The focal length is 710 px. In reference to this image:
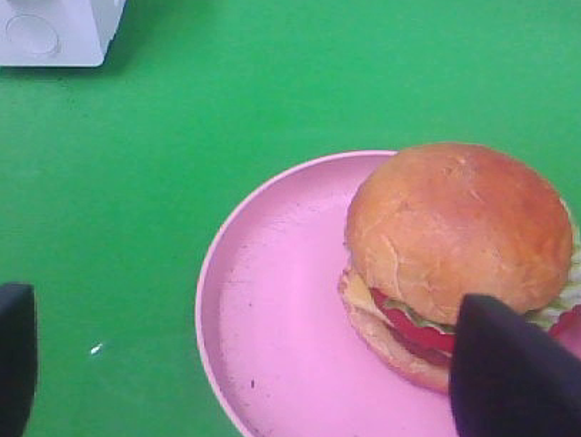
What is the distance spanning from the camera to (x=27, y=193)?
452 mm

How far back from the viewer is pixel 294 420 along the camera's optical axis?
0.360 m

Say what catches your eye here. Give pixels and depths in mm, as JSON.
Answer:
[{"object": "green table cover", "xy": [223, 50], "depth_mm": 536}, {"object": "pink plate", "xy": [273, 357], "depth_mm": 380}, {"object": "burger", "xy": [458, 257], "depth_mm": 318}]

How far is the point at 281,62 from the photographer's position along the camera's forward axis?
527 millimetres

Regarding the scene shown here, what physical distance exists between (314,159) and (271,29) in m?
0.165

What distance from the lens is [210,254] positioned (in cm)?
39.3

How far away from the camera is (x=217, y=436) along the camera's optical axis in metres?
0.357

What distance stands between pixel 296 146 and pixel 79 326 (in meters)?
0.179

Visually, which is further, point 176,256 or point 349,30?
point 349,30

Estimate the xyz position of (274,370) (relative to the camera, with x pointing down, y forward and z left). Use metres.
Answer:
(0.077, 0.376, 0.008)

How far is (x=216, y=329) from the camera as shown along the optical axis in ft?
1.262

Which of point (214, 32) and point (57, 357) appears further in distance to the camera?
point (214, 32)

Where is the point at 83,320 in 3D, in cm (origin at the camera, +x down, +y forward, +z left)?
(5.6, 39.6, 11.4)

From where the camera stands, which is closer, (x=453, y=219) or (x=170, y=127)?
(x=453, y=219)

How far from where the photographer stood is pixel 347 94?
504 mm

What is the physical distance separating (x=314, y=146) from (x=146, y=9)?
0.674 ft

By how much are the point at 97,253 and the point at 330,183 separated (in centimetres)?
14.6

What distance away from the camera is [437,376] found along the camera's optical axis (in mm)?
357
